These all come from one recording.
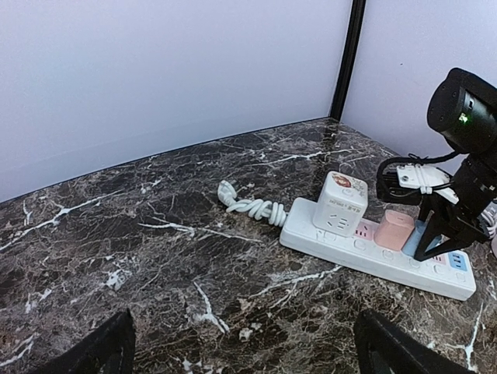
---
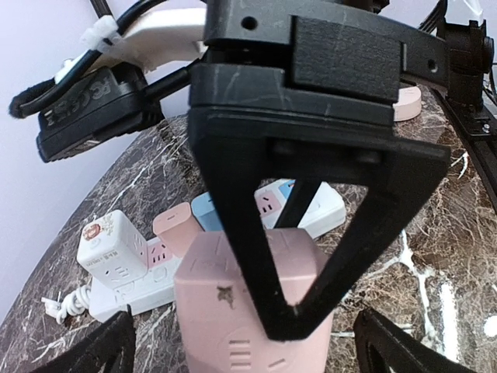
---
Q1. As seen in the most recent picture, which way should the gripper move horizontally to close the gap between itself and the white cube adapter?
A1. Left.

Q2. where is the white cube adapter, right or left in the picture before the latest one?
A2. Right.

